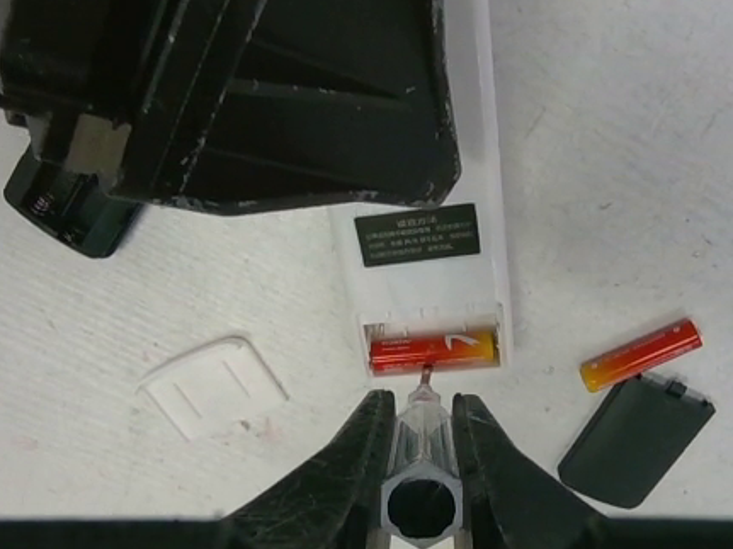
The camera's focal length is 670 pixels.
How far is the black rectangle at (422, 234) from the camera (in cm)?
20.4
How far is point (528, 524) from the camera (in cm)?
7.6
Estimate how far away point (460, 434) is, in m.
0.115
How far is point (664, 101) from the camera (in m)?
0.201
